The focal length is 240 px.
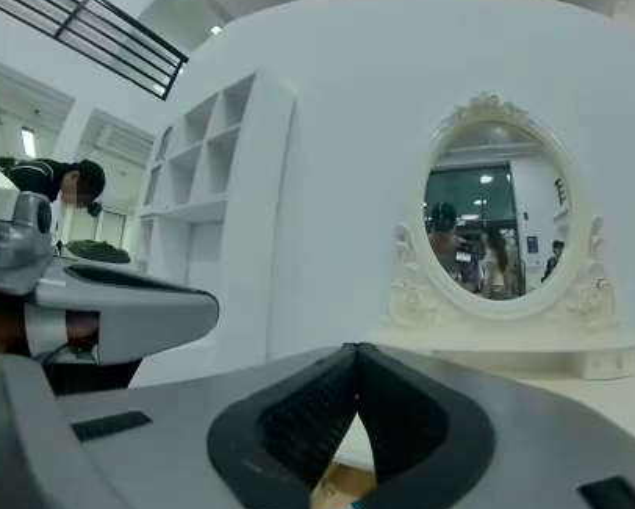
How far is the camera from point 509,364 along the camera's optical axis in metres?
0.428

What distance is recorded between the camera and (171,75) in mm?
2239

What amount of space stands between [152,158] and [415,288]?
1.742m

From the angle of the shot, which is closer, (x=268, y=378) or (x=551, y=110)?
(x=268, y=378)

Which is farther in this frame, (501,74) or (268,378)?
(501,74)

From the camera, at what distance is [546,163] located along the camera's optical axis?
45.9 centimetres

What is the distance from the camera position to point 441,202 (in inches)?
24.76

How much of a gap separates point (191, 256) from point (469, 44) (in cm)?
171.0

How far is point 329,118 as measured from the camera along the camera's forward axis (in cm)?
89.3

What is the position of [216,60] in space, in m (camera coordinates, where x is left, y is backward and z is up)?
(1.028, -1.757, 1.794)

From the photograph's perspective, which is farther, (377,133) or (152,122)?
(152,122)

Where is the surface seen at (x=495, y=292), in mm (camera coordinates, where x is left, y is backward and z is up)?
(-471, -522, -112)

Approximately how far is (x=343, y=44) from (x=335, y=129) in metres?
0.560

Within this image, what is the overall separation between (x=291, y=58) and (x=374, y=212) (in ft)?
3.707

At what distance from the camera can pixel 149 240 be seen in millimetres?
1253

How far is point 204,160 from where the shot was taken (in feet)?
3.197

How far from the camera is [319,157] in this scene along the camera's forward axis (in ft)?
2.915
